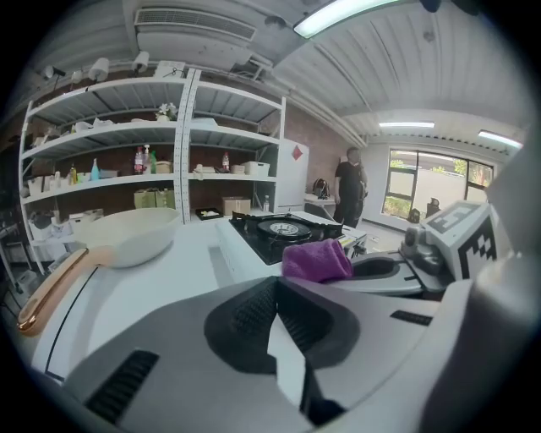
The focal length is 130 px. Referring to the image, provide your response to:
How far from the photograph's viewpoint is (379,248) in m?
2.05

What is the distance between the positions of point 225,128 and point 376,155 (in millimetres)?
4965

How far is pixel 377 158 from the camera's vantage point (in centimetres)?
352.3

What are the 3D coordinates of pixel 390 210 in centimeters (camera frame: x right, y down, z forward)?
(400.9, -20.2, 350.2)

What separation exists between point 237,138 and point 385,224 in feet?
16.22

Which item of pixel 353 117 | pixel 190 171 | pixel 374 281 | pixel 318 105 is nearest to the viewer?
pixel 374 281

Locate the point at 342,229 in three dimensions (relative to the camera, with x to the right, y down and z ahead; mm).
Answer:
(188, 37, 322)

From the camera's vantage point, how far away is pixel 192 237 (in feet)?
1.28

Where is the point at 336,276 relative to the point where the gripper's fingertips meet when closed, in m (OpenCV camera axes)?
(0.059, 0.012, 0.011)

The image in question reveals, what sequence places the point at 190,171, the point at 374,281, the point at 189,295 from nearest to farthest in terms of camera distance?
the point at 374,281, the point at 189,295, the point at 190,171

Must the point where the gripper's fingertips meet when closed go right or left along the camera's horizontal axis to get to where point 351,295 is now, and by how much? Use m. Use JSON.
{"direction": "right", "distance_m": 0.037}

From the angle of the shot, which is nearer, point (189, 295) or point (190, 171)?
point (189, 295)

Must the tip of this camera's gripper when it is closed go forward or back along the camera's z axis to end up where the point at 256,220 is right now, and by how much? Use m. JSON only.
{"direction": "forward", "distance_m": 0.208}

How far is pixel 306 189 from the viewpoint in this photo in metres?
2.77

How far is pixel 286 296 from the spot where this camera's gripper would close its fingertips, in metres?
0.02

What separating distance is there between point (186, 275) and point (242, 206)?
3.768ft

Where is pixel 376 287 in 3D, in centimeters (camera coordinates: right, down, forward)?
(9.5, 6.6, 9.0)

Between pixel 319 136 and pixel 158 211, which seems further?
pixel 319 136

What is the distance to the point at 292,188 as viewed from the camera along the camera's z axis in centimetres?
168.1

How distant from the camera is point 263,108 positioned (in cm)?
126.0

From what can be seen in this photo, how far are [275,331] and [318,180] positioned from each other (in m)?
2.74

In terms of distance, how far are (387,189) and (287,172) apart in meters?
4.23

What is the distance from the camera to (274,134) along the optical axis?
4.607 feet

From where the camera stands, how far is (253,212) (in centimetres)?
149.6

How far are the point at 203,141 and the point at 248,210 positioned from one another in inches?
39.47

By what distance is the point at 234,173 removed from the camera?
120.3 centimetres

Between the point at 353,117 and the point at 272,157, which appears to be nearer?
the point at 272,157
